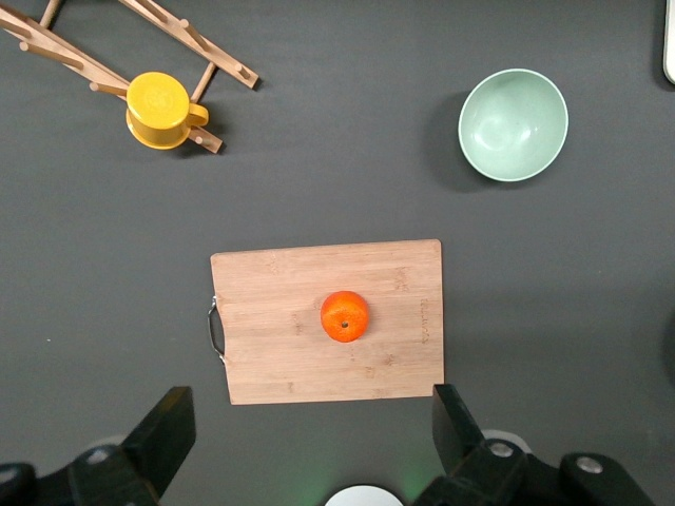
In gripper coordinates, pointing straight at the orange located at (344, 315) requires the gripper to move down.
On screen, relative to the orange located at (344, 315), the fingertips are lower.
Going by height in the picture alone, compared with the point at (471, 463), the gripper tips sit higher.
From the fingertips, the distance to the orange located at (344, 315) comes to 38.2 cm.
